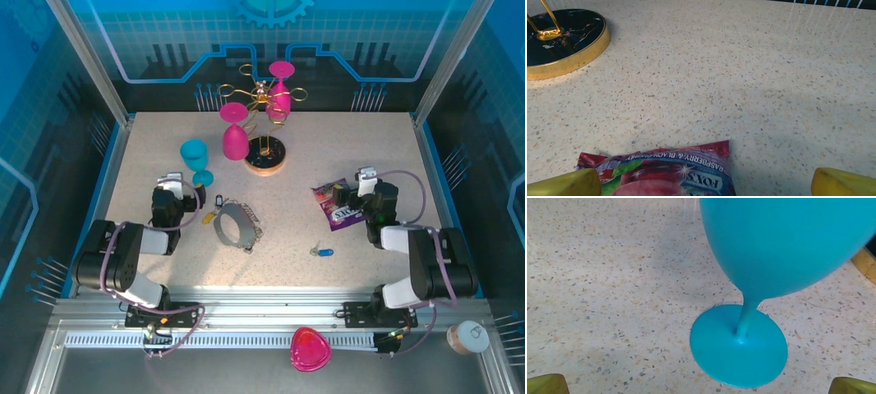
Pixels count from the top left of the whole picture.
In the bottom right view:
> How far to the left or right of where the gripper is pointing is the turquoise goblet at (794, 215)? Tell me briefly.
About 3.0 cm to the right.
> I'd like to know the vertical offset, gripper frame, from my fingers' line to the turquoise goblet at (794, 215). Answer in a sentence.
Offset is 5.8 cm up.
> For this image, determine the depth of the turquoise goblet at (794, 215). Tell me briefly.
Roughly 8.1 cm.
